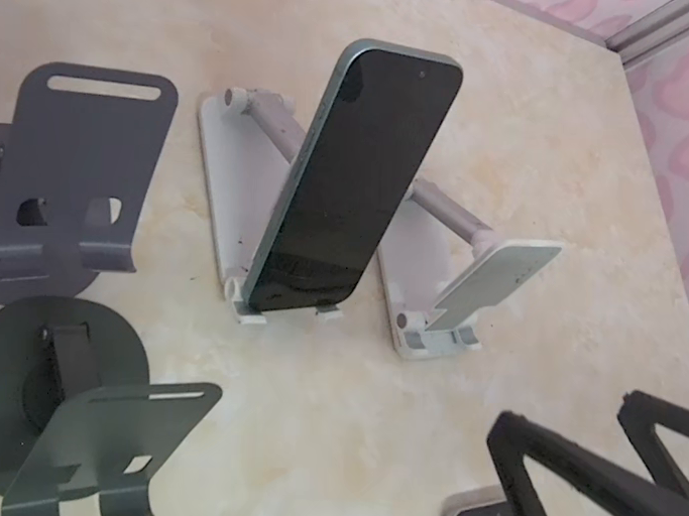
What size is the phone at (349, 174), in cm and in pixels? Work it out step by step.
Actual size ~ 14.6 cm
Endpoints: (283, 308), (411, 49)
Apparent size = sqrt((411 - 283)**2 + (308 - 49)**2) = 289 px
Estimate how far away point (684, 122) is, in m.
0.767
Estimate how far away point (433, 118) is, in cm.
32.7
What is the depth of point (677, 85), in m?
0.777
